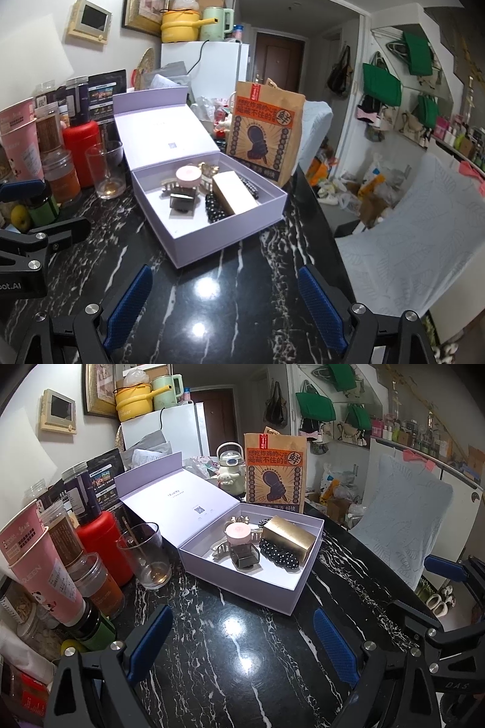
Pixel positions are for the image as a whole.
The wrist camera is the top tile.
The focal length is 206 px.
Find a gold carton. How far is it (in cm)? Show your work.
Location: (233, 195)
Opposite edges: (219, 202), (244, 184)
Apparent size = √((244 − 219)² + (202 − 184)²) = 31 px
Real size ≈ 5.4 cm
Depth = focal length × real size / apparent size = 206 × 5.4 / 31 = 35.9 cm
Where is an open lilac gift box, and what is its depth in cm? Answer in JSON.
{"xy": [196, 247], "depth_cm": 28.4}
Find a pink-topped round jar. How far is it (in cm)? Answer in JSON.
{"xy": [188, 175], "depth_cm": 38.8}
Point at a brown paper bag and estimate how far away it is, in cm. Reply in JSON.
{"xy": [263, 133], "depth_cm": 43.3}
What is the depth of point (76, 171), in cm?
39.1
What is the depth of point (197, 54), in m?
0.92
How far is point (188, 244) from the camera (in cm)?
27.2
